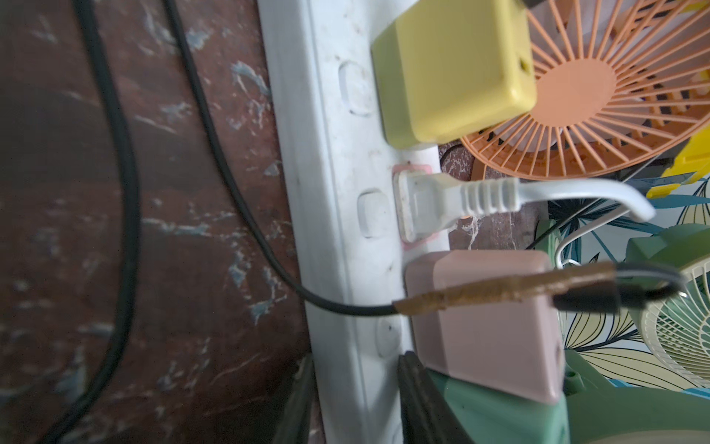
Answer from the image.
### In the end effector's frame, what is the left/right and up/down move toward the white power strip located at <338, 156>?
0.5cm left / 6.9cm up

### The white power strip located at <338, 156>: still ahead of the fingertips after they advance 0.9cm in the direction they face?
yes

